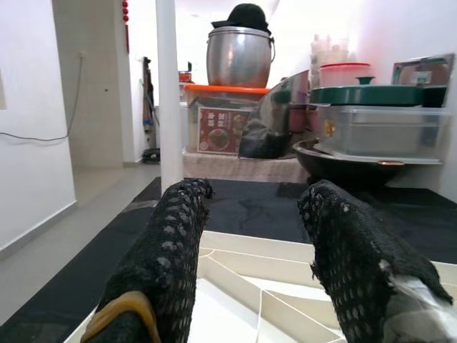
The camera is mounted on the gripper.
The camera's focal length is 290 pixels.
Ignore everything else; how wide is the metal pot at [238, 53]? Roughly is fine. Reply in plain English. Answer: About 10 inches across.
The metal pot at [238, 53] is how far from the camera? Roughly is fine. Reply in plain English. Answer: I'd estimate 44 inches.
